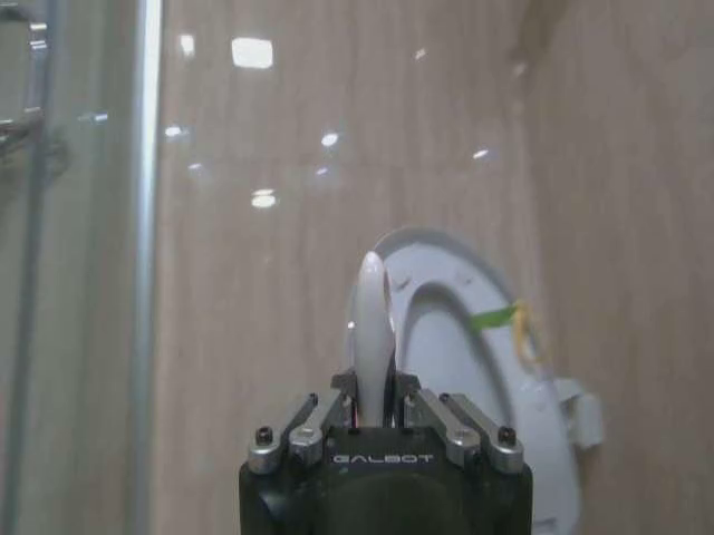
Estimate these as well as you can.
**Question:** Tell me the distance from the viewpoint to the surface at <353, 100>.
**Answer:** ~42.3in

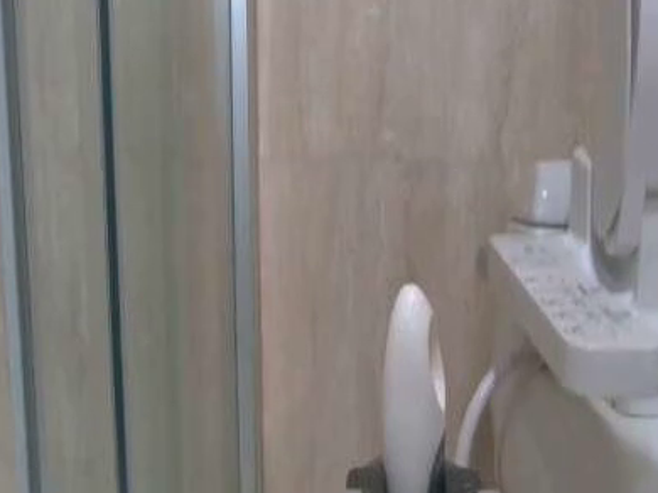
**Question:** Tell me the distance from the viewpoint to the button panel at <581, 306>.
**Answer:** ~15.2in

